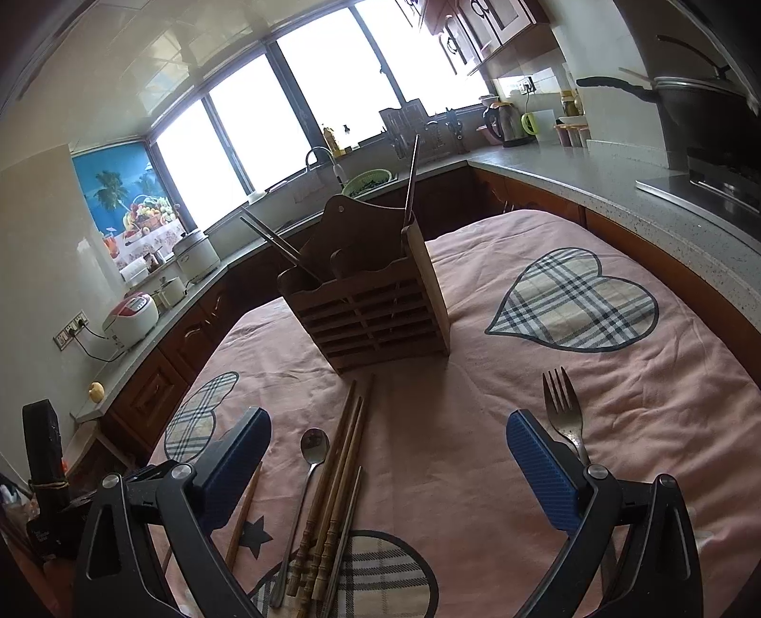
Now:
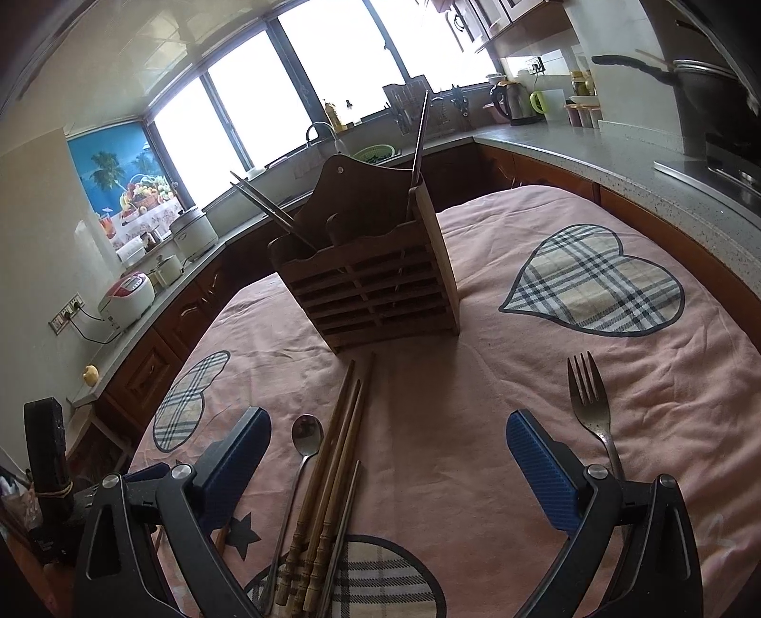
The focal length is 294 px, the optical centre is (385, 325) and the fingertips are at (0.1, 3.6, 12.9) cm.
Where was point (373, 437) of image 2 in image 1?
[373, 446]
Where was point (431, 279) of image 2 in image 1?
[422, 308]
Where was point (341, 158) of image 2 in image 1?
[341, 197]
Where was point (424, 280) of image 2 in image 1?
[416, 308]
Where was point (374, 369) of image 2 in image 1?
[374, 387]
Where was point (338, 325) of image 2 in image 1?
[341, 349]
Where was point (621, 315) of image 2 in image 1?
[596, 333]
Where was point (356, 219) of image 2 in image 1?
[356, 254]
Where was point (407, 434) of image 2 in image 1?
[403, 443]
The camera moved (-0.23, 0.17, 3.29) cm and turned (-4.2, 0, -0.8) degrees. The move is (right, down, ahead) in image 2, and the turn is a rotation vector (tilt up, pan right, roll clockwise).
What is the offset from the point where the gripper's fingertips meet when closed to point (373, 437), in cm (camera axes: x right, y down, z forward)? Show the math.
In image 1: (373, 446)
Lens distortion: too large to triangulate
Depth ≈ 20.5 cm
Right of the camera ≈ -0.9 cm
Down from the camera ≈ 8.2 cm
From the fingertips = (right, down, depth) - fingertips = (-0.9, 8.2, 20.5) - (0.1, 3.6, 12.9) = (-1.0, 4.6, 7.6) cm
Between the fingers? no
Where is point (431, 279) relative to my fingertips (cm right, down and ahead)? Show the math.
In image 1: (422, 308)
Lens distortion: small
Corrected for the turn = (422, 308) rotated by (4.2, 0, 0.8) degrees = (423, 287)
Disparity in x = 423 - 431 = -8 px, too small to triangulate
Depth ≈ 22.7 cm
Right of the camera = (x - centre x) × depth / focal length = (431 - 385) × 22.7 / 294 = 3.6 cm
Down from the camera = (y - centre y) × depth / focal length = (279 - 325) × 22.7 / 294 = -3.6 cm
From the fingertips = (right, down, depth) - fingertips = (3.6, -3.6, 22.7) - (0.1, 3.6, 12.9) = (3.5, -7.2, 9.8) cm
Between the fingers? no
